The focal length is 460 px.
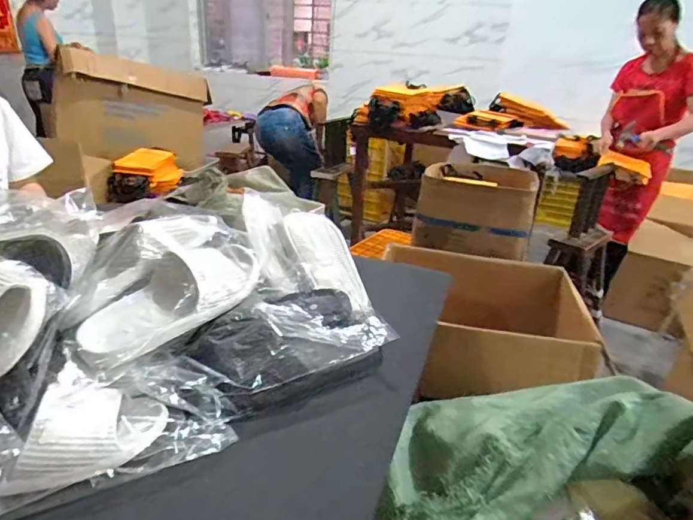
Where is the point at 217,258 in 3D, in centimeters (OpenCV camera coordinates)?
(-19.4, -0.2, 69.0)

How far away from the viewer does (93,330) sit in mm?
582

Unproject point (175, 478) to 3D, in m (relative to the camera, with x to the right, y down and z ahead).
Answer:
(-0.182, 0.232, 0.487)

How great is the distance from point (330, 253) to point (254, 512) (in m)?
0.485

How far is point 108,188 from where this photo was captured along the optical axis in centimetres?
246.5

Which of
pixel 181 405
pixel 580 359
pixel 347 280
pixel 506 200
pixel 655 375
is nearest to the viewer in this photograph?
pixel 181 405

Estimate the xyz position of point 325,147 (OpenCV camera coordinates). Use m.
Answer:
(-0.130, -0.710, 2.887)

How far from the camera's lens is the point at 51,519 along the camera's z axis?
0.423 metres

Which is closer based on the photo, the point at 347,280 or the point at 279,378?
the point at 279,378

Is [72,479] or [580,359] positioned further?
[580,359]

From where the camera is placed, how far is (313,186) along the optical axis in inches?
107.37

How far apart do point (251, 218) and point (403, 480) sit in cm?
57.0

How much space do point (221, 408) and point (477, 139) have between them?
1.925m

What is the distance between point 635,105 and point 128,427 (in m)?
2.290

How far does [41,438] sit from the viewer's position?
47.2 centimetres

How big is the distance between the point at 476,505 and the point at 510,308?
2.723 ft

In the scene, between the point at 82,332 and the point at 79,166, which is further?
the point at 79,166

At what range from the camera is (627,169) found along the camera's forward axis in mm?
2020

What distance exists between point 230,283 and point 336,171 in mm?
2329

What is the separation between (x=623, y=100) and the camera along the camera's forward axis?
2.056 meters

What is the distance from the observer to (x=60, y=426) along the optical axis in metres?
0.484

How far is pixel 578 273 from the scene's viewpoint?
82.87 inches

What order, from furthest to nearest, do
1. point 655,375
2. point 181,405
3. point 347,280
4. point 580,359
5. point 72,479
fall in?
point 655,375 → point 580,359 → point 347,280 → point 181,405 → point 72,479
